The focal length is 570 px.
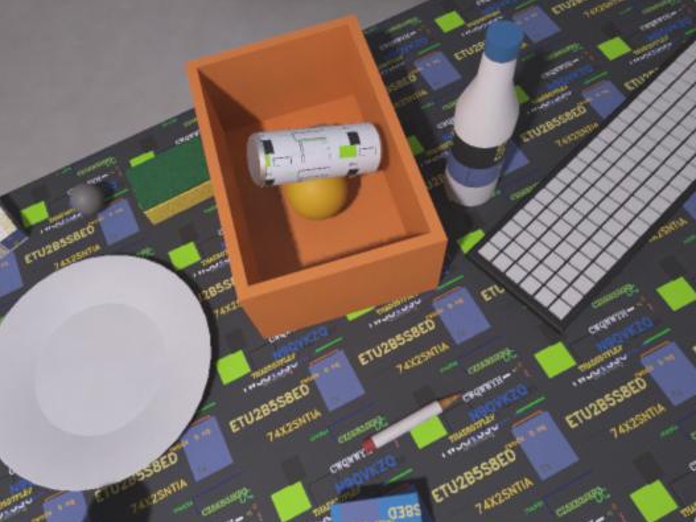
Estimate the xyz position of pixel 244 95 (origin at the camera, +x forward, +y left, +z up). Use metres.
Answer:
(0.699, 0.126, 0.202)

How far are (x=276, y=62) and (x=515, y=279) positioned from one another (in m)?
0.366

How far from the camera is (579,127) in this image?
71.4 cm

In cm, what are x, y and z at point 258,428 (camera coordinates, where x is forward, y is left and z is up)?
(58.8, 9.4, -17.4)

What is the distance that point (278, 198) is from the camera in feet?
2.288

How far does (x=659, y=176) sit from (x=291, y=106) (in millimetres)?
444

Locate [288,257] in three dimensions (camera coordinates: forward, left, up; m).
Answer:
(0.664, 0.070, 0.005)

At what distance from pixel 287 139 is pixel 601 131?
1.263 feet

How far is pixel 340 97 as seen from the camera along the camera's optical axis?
2.465ft

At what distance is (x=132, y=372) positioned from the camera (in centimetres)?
61.7

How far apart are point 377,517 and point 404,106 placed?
491mm

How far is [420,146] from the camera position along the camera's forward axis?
28.29 inches

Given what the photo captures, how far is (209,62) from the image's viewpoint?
0.640 meters

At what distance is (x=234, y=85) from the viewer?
678mm

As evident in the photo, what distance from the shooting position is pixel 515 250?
2.078 ft

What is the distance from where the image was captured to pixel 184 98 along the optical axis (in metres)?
1.753
